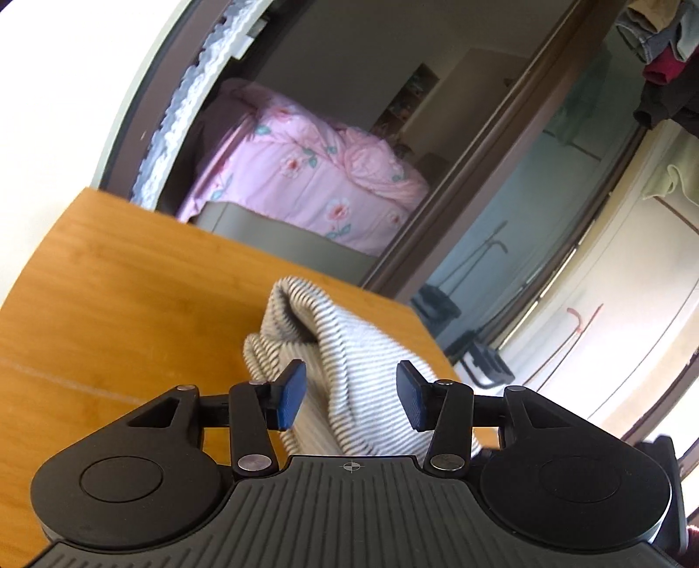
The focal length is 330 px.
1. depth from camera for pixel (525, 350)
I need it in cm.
142.0 centimeters
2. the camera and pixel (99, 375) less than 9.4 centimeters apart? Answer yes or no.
no
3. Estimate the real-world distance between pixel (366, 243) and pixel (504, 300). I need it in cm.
75.6 centimeters
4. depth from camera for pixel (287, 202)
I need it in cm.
129.2 centimeters
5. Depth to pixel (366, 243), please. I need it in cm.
161.3 centimeters
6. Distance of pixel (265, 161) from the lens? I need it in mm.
1133 millimeters
